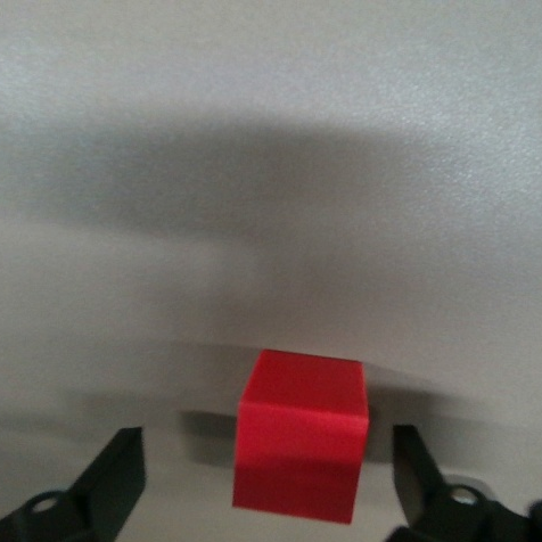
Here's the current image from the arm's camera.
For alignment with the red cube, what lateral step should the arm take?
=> 0.5 inches right
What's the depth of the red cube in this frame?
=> 4.6 inches
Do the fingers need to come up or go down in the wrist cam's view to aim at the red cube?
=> Up
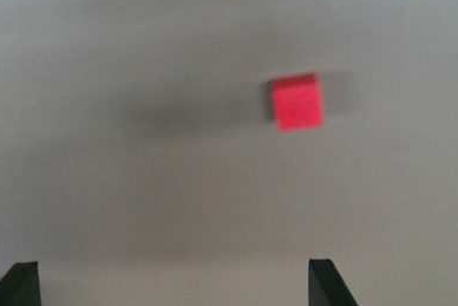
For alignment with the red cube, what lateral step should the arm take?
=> 3.3 inches right
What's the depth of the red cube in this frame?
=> 14.0 inches
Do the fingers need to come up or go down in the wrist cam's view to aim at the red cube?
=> Up
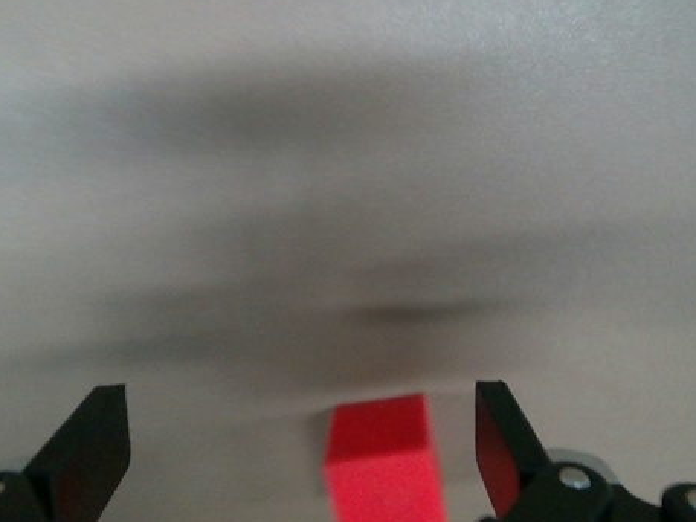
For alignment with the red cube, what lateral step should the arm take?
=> 0.9 inches right
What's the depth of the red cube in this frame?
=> 7.6 inches
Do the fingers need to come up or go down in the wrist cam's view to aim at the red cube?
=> Down
